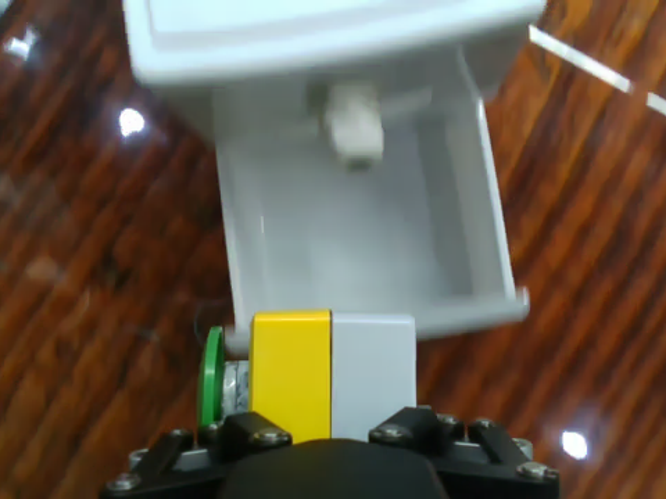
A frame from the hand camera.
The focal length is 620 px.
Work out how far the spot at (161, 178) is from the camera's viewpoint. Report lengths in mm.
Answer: 448 mm
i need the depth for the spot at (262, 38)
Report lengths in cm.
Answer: 24.8 cm
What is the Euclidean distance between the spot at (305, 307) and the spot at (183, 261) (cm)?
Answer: 9.2 cm
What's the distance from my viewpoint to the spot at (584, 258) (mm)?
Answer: 425 mm
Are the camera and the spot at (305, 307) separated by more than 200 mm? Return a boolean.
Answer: true
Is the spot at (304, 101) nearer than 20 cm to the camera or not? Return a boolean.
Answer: false
